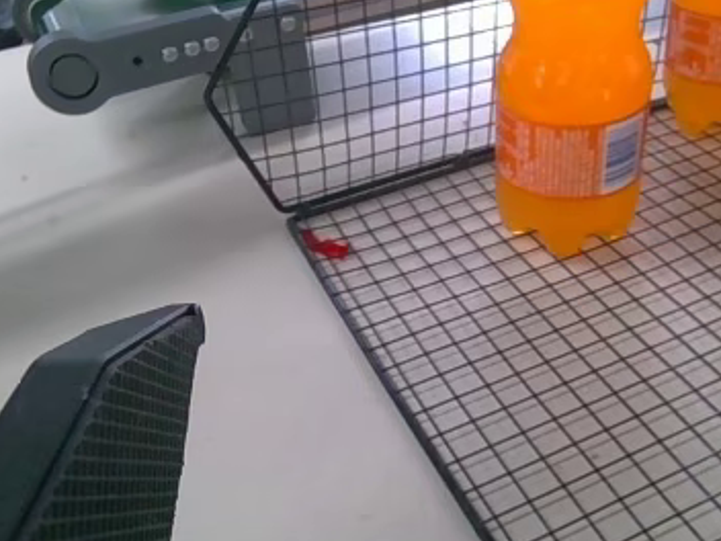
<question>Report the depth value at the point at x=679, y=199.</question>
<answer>14.7 inches</answer>
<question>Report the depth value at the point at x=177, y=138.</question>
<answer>18.7 inches</answer>
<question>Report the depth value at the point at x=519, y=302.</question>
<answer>13.0 inches</answer>
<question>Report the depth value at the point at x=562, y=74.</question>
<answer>11.7 inches</answer>
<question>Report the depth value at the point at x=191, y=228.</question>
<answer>15.7 inches</answer>
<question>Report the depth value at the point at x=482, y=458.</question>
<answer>10.6 inches</answer>
